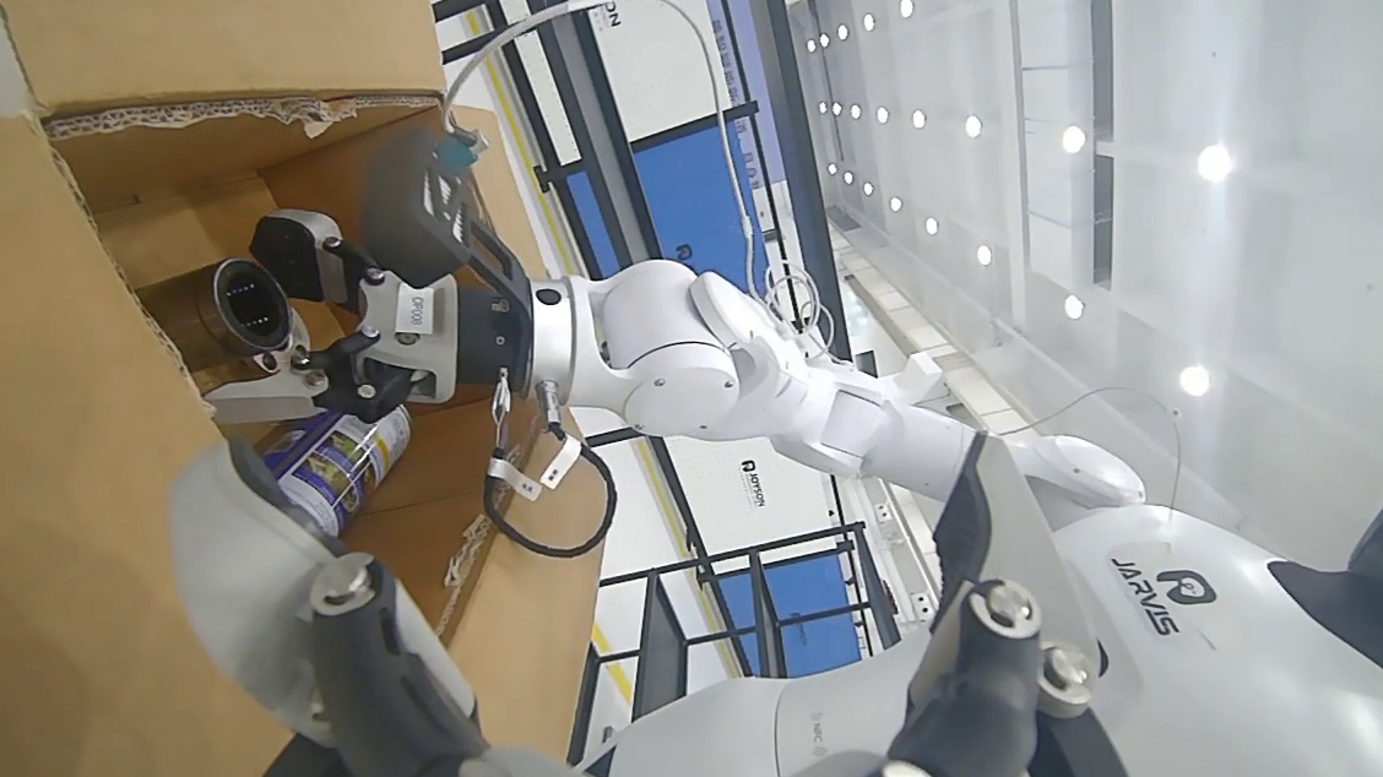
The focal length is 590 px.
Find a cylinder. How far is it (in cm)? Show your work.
Position in the image: (223, 311)
Edge pixels: (202, 268), (233, 361)
Apparent size = √((233 − 202)² + (361 − 268)²) = 98 px
Physical size ≈ 4.8 cm
Depth = focal length × physical size ÷ apparent size = 590 × 4.8 ÷ 98 = 28.9 cm
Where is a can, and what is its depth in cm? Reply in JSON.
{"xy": [332, 460], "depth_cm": 34.8}
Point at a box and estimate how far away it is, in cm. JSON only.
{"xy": [217, 42], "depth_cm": 19.8}
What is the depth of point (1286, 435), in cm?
381.9
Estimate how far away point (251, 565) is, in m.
0.074
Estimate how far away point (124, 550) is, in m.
0.132
